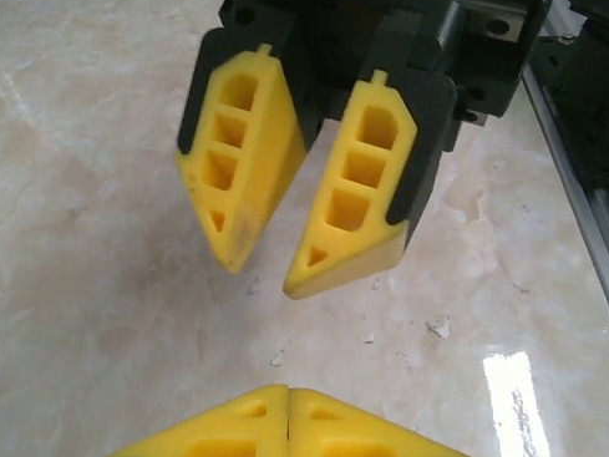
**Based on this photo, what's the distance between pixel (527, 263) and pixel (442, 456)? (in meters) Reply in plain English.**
I get 0.281 meters.

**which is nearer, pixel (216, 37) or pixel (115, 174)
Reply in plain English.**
That's pixel (216, 37).

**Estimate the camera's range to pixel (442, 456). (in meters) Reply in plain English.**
Looks like 0.066 meters.

